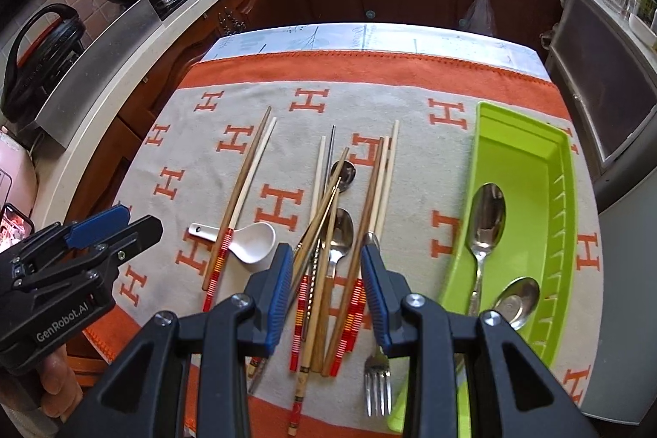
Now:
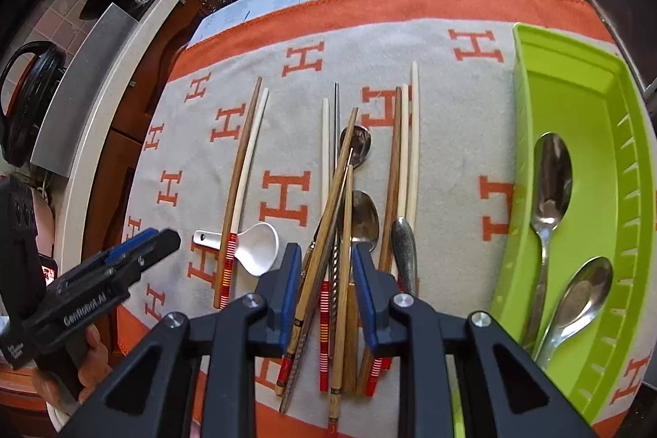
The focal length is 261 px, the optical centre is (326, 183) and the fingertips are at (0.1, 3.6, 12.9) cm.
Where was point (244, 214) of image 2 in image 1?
[241, 215]
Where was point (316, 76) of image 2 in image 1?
[317, 116]
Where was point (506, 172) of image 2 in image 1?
[454, 210]
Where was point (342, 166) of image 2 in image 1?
[330, 189]
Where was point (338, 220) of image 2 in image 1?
[322, 229]
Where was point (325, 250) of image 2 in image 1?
[309, 251]
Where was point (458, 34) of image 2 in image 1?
[435, 103]
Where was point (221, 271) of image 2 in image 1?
[213, 259]
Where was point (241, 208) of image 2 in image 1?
[240, 210]
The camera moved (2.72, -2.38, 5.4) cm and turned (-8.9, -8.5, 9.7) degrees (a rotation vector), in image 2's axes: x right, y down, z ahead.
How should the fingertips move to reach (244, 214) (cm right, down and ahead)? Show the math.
Same point in image 1: (241, 215)
Lens distortion: small
Corrected for the turn = (241, 215) rotated by (8.9, 8.5, -9.7) degrees = (286, 184)
Parallax in x = 286 - 244 = 42 px
Pixels from centre = 286 - 326 = -40 px
Depth = (focal length * move right - pixels from centre * move ahead) / parallax = (261 * 2.72 - (-40) * 5.4) / 42 = (709.92 - (-216)) / 42 = 925.92 / 42 = 22.0 cm
Right of the camera: about -7.2 cm
Down from the camera: about 2.7 cm
Offset = (right, down, depth) - fingertips = (-7.2, 2.7, 22.0) - (0.1, 3.6, 12.9) = (-7.3, -0.9, 9.1) cm
Between the fingers? no
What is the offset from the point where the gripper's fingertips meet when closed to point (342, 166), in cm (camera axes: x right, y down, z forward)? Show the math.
Same point in image 1: (330, 189)
Lens distortion: small
Corrected for the turn = (330, 189) rotated by (8.9, 8.5, -9.7) degrees = (367, 144)
Parallax in x = 367 - 342 = 25 px
Pixels from centre = 367 - 326 = 41 px
Depth = (focal length * move right - pixels from centre * move ahead) / parallax = (261 * 2.72 - 41 * 5.4) / 25 = (709.92 - 221.4) / 25 = 488.52 / 25 = 19.5 cm
Right of the camera = (x - centre x) * depth / focal length = (342 - 326) * 19.5 / 261 = 1.2 cm
Down from the camera = (y - centre y) * depth / focal length = (166 - 183) * 19.5 / 261 = -1.3 cm
Offset = (right, down, depth) - fingertips = (1.2, -1.3, 19.5) - (0.1, 3.6, 12.9) = (1.1, -4.9, 6.6) cm
Between the fingers? no
